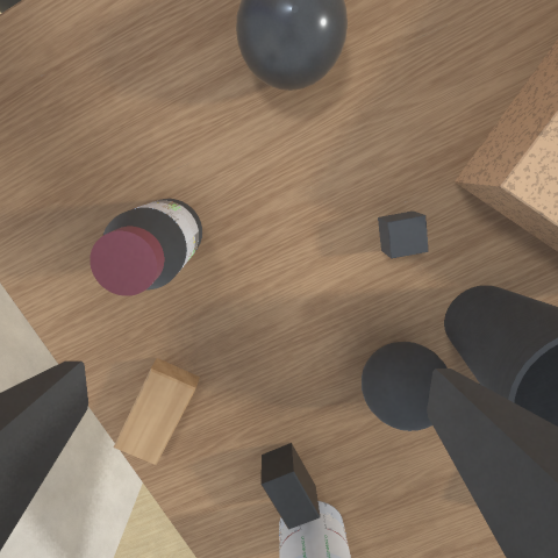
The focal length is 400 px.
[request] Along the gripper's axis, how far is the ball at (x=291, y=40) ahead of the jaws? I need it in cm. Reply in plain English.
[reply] 9.7 centimetres.
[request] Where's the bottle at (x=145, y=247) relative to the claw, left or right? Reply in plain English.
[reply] Left, as far as I can tell.
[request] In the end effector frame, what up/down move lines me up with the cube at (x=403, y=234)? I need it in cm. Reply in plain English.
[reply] 2.6 centimetres up relative to the gripper axis.
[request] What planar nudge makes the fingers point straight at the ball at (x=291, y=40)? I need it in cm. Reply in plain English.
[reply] 1.4 centimetres to the right and 12.2 centimetres up should do it.
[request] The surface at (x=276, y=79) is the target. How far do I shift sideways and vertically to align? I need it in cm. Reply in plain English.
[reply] It needs 0.8 centimetres to the right and 10.8 centimetres up.
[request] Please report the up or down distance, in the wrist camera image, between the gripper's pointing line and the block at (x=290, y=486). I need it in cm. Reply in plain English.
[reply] 15.3 centimetres down in the tool frame.
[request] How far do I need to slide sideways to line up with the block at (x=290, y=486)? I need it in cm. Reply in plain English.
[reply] Close to 2.0 centimetres to the right.
